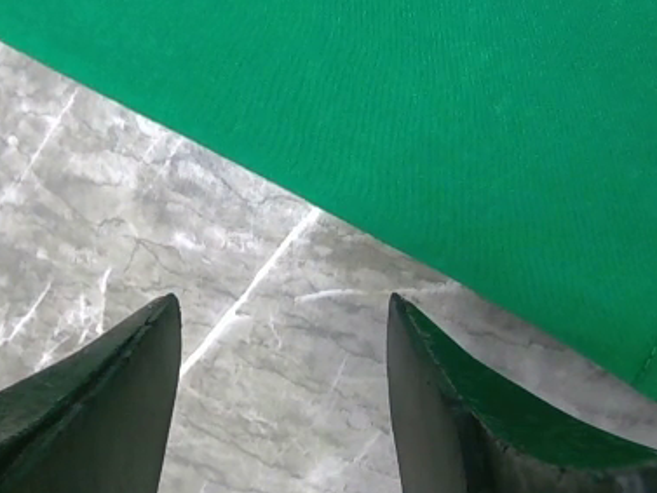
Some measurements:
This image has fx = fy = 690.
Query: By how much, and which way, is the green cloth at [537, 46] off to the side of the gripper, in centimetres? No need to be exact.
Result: right 5
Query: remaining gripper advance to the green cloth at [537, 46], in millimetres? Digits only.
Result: 40
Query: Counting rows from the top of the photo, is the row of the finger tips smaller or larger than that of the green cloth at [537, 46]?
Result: larger
